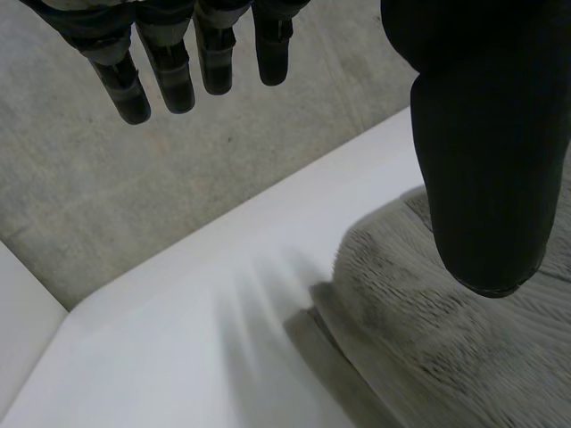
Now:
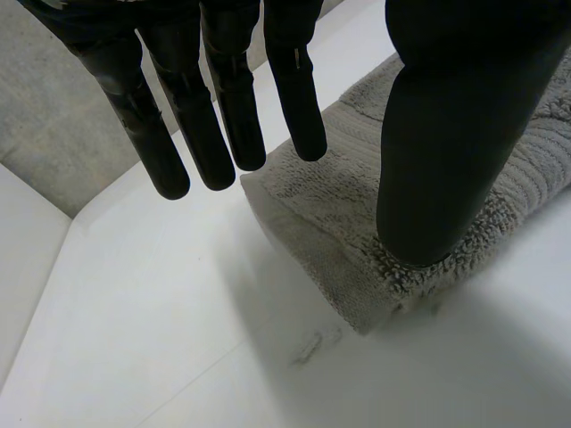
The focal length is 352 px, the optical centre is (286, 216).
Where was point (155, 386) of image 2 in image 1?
out of view
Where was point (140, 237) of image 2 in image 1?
[129, 401]
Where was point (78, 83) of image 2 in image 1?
[107, 167]
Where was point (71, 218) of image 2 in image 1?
[68, 310]
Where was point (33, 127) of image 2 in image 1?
[49, 208]
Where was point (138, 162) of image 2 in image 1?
[155, 256]
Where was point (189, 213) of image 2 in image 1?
[199, 388]
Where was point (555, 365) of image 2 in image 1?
out of view
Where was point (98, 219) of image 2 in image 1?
[92, 330]
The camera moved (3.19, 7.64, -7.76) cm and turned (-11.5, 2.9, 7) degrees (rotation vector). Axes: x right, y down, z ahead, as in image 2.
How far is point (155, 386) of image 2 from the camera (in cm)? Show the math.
Same point in image 1: out of view, so can't triangulate
Depth: about 18.5 cm
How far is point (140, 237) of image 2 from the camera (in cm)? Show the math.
Same point in image 1: (129, 401)
Lens distortion: small
With the camera's turn undone = (129, 401) rotated by (11.5, -2.9, -7) degrees = (140, 339)
Disparity in y = 339 - 237 = 102 px
Pixels from centre = 339 - 216 = 123 px
Depth = (focal length * move down - pixels from centre * move ahead) / disparity = (352 * 7.64 - 123 * (-7.76)) / 102 = (2689.28 - (-954.48)) / 102 = 3643.76 / 102 = 35.7 cm
